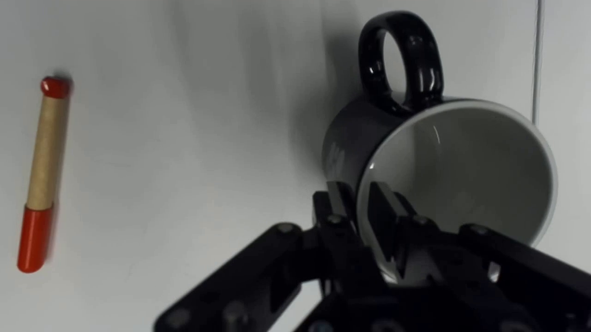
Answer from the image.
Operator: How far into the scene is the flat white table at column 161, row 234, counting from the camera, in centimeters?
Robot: 24.6 centimeters.
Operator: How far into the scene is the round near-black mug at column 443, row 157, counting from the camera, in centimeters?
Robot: 22.1 centimeters.
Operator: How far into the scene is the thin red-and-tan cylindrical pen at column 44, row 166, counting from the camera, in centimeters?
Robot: 21.9 centimeters.
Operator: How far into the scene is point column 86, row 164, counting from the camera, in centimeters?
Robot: 23.0 centimeters.
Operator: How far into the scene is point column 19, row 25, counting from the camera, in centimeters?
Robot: 20.6 centimeters.
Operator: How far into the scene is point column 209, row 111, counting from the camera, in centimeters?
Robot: 22.7 centimeters.
